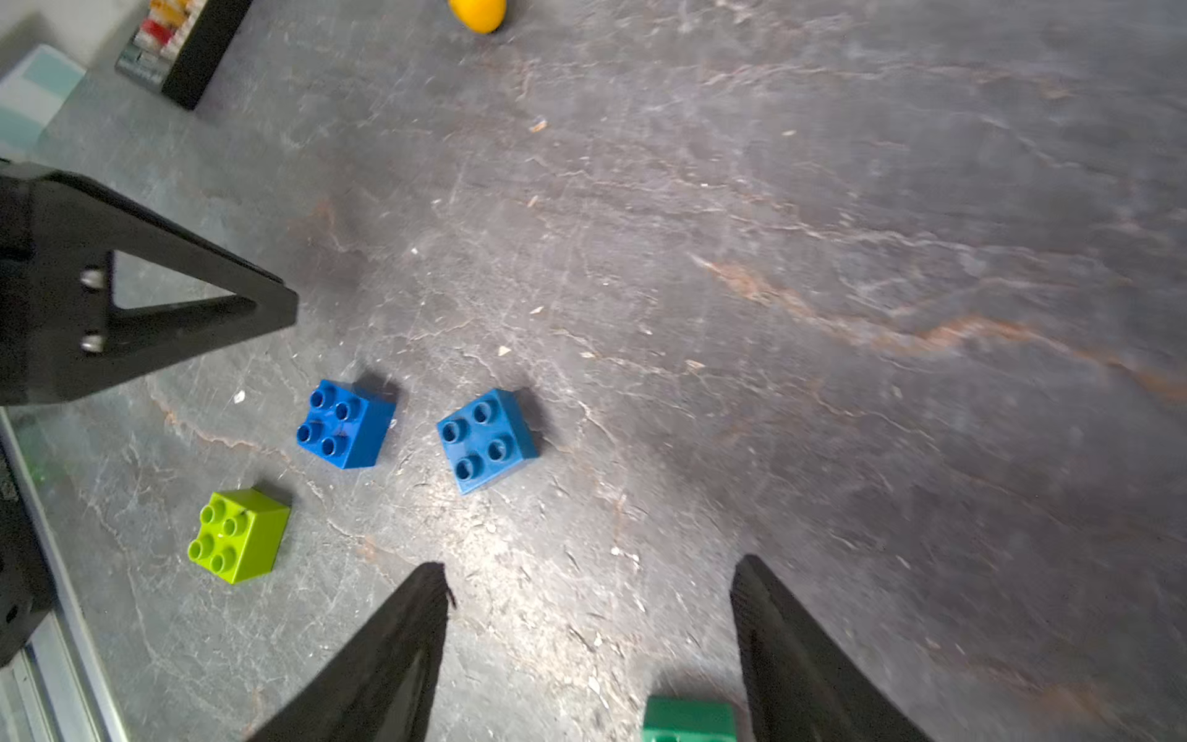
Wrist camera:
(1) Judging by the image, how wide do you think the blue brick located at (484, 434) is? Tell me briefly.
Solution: Looks like 4 cm.
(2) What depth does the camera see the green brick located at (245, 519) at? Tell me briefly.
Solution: Maybe 20 cm.
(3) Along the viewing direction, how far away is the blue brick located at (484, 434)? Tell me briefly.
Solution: Depth: 18 cm.
